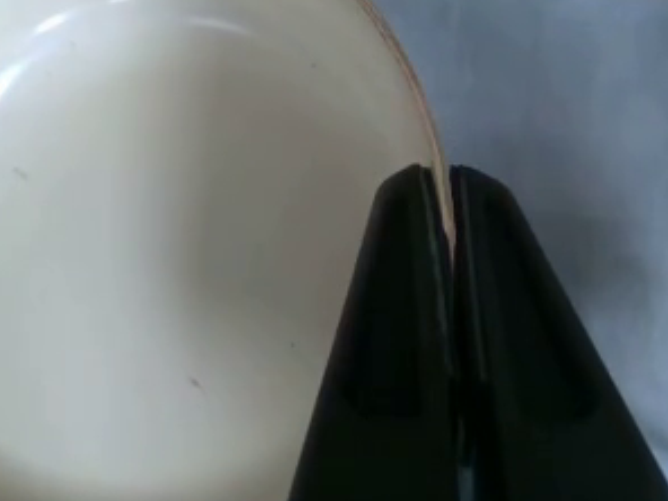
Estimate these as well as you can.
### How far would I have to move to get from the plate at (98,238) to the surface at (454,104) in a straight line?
751 millimetres

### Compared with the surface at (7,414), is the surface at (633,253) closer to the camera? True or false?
false

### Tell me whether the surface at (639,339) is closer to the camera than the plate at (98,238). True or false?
false

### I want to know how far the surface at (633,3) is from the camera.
792 millimetres

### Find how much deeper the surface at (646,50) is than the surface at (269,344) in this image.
627 millimetres

